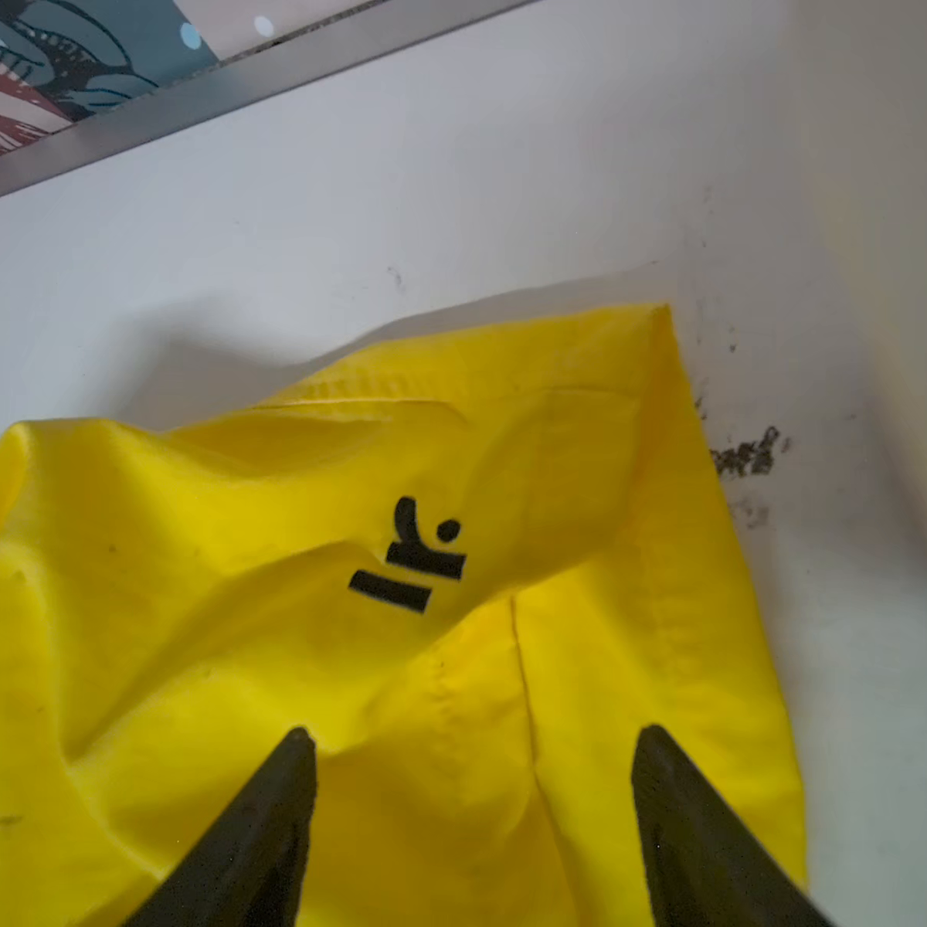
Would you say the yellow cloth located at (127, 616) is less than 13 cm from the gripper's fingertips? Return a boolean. true
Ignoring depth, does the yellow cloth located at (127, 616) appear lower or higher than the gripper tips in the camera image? higher
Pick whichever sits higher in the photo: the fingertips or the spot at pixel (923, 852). the fingertips
